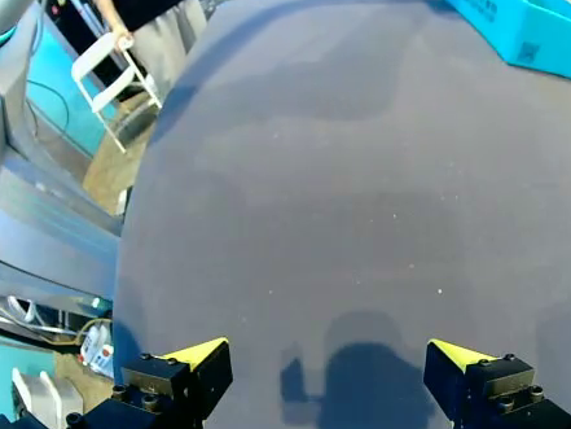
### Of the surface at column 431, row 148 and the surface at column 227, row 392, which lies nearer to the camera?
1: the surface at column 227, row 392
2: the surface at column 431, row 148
1

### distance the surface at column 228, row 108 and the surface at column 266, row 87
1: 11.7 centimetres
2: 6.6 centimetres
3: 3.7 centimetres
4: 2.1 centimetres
2

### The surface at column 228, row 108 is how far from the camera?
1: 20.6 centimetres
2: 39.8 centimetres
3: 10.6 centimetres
2

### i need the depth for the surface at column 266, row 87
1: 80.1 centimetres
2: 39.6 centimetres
2

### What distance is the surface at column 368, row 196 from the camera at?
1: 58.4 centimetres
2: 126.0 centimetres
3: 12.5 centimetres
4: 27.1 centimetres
4

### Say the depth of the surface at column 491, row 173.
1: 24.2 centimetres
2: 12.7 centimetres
1

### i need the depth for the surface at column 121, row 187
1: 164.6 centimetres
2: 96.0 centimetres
1

